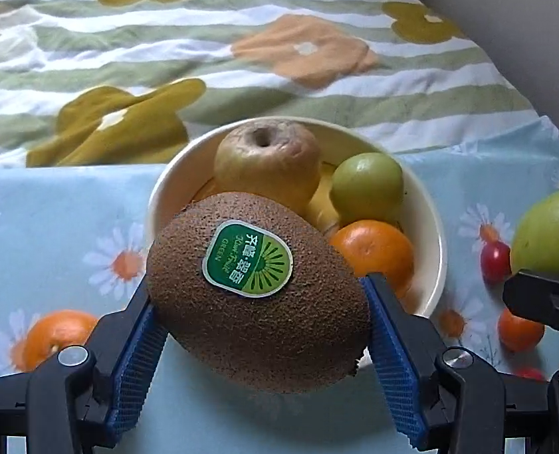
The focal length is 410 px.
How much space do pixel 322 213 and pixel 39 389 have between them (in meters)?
0.25

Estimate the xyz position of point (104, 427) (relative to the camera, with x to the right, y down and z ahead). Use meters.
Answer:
(-0.033, 0.039, 0.066)

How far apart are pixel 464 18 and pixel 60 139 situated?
3.728 feet

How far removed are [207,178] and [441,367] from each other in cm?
24.8

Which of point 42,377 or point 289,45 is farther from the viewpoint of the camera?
point 289,45

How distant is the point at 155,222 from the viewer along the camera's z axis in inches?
9.78

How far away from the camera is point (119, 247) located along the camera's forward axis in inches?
10.71

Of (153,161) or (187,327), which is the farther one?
(153,161)

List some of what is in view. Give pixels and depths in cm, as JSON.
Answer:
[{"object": "small tangerine", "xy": [520, 332], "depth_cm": 24.1}, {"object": "brown kiwi", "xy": [257, 299], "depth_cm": 9.1}]

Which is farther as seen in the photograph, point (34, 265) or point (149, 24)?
point (149, 24)

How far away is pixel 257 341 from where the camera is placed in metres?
0.09

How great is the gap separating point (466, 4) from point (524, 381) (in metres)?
1.27

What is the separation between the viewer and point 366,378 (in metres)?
0.24

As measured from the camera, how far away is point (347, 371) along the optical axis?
0.10 m

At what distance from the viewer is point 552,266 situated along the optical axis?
12.6cm

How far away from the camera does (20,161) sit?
1.743ft

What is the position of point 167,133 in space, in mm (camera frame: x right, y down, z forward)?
(-162, -134, 569)

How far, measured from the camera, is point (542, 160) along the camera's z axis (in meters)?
0.39
